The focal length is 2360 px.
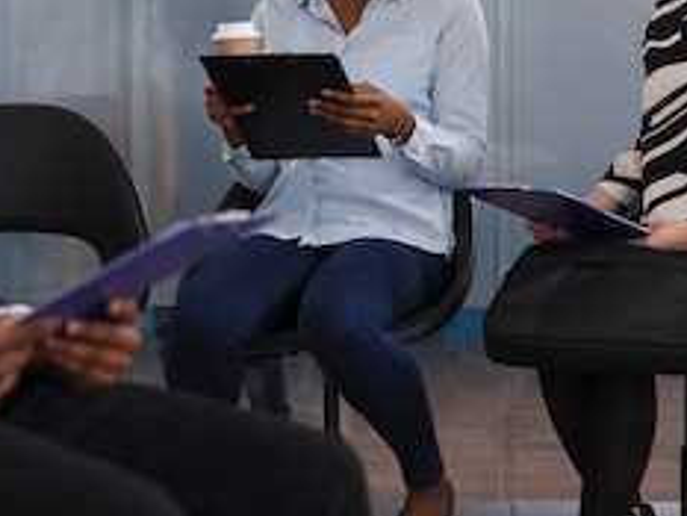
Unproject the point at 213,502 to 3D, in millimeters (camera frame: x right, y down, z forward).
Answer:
(-127, 239, 2317)

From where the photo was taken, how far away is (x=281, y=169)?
13.7 feet

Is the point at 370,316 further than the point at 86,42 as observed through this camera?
No

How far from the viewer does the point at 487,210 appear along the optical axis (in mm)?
4639

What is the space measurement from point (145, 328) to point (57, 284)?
0.20 metres

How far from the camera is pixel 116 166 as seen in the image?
3.81m

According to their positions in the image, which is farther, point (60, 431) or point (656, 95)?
point (656, 95)

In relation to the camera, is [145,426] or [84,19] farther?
[84,19]

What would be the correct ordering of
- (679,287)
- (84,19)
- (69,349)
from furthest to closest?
(84,19)
(679,287)
(69,349)

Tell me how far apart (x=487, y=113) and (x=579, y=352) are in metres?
0.83

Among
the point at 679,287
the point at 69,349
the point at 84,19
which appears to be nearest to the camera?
the point at 69,349

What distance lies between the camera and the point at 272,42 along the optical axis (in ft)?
13.9

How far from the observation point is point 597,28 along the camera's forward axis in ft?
15.1

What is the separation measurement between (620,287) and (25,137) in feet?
3.30

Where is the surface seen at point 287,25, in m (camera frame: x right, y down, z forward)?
(-0.10, -0.42, 4.22)

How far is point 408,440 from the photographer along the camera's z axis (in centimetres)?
392

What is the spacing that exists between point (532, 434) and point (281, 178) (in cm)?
85

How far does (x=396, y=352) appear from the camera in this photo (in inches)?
152

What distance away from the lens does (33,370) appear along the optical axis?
2.42 m

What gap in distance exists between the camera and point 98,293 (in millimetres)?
2134

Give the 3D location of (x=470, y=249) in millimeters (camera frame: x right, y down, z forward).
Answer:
(217, -15, 4045)

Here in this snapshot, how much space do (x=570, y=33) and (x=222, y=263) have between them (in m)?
0.99

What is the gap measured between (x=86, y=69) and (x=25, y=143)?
2.54 feet
